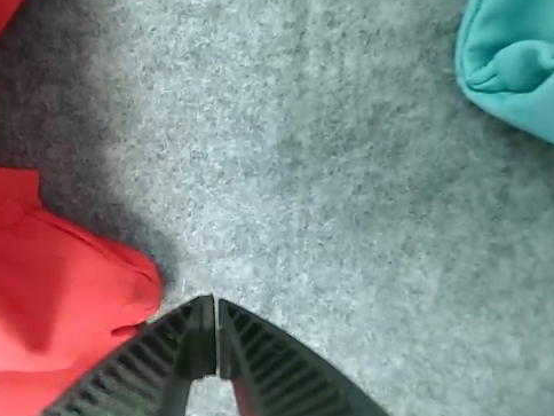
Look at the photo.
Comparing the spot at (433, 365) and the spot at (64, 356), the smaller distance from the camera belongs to the spot at (64, 356).
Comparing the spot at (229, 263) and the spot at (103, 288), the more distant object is the spot at (229, 263).
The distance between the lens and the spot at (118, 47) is 169 mm.
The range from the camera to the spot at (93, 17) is 168 mm.
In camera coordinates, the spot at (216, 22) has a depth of 165 mm.
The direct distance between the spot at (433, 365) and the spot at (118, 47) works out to 148 mm.
